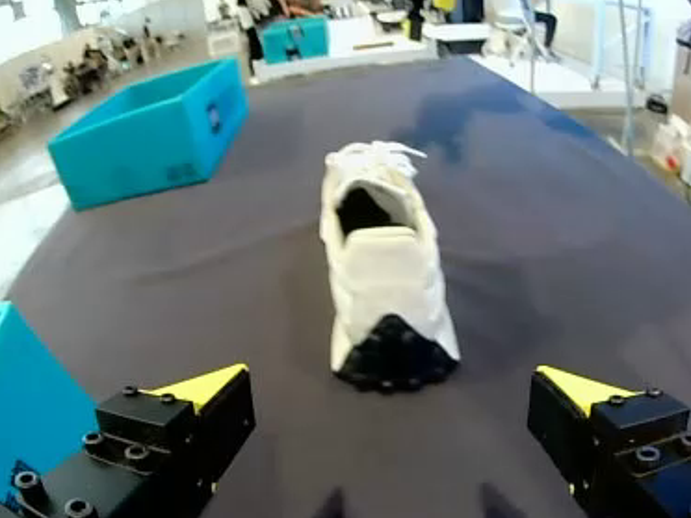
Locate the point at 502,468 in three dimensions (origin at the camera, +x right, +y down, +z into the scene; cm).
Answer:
(9.2, 13.4, 20.6)

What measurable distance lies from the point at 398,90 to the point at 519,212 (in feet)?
1.79

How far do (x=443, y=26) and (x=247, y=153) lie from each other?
3768 mm

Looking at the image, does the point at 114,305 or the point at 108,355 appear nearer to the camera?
the point at 108,355

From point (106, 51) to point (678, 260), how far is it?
820.9 cm

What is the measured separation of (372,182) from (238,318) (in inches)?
6.90

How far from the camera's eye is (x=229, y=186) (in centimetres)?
56.4

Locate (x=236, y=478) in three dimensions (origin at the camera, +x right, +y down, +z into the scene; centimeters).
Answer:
(-7.7, 14.8, 22.9)

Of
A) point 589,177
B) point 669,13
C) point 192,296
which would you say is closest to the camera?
point 192,296

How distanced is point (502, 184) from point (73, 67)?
8175 millimetres

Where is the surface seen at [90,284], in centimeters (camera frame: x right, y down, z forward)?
(-32.7, 4.0, 42.4)

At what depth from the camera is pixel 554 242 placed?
359 millimetres

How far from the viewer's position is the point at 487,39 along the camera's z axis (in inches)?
140.34

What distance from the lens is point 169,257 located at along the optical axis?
1.450 ft

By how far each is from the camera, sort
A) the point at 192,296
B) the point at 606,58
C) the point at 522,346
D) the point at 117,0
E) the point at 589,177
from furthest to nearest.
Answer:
the point at 117,0 → the point at 606,58 → the point at 589,177 → the point at 192,296 → the point at 522,346

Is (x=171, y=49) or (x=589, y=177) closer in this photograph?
(x=589, y=177)

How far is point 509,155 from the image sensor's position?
51.9 centimetres

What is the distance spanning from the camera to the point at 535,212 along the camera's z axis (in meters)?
0.40

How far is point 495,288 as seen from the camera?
0.33 metres

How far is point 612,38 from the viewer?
244.3 cm

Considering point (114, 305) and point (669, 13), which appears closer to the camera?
point (114, 305)

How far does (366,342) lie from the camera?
24.5 centimetres

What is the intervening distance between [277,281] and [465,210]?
220 millimetres
